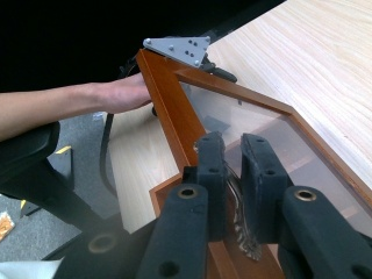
From where this photo was taken, how far away is the small metal clasp located at 240,233 in m? 0.096m
What depth does the camera see point 0,208 at in m? 1.580m
For point 11,214 and point 43,119, whose distance to the camera is larger? point 11,214
From the camera's point of view, is point 58,225 more than 0.6m away? Reply YES or NO. YES
